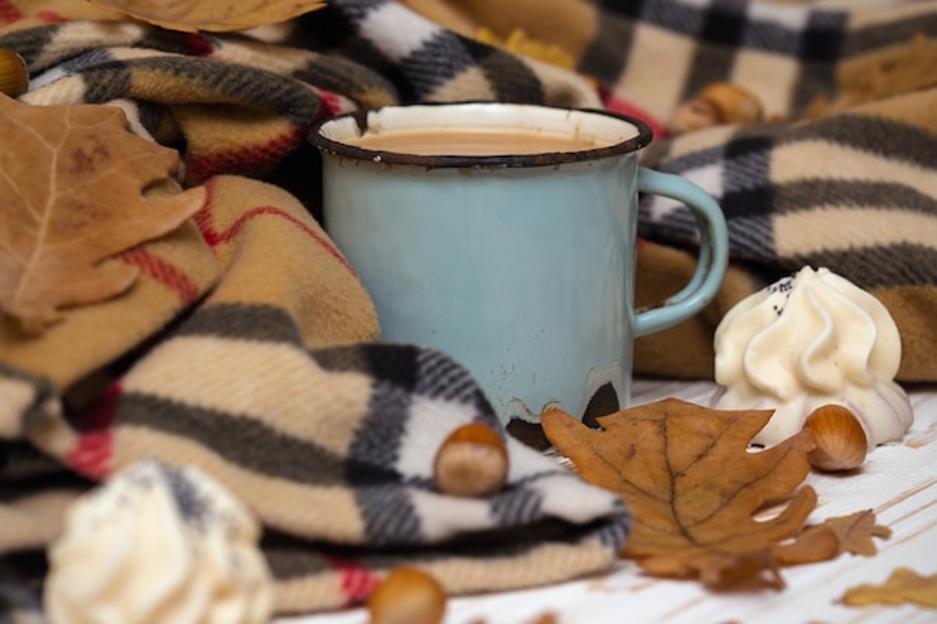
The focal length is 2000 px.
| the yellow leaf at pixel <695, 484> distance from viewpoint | 45.3cm |
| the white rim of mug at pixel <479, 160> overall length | 8.0cm |
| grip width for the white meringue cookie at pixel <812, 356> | 4.9cm |
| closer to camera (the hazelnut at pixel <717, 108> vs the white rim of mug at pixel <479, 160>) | The white rim of mug |
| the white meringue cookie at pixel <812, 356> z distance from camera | 48.4cm |
